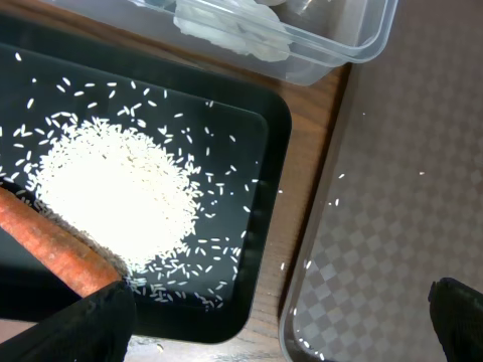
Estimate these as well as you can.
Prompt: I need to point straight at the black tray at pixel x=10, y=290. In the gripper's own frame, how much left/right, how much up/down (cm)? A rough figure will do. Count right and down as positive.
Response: -19, 10

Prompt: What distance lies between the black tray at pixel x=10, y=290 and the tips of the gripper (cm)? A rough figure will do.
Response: 24

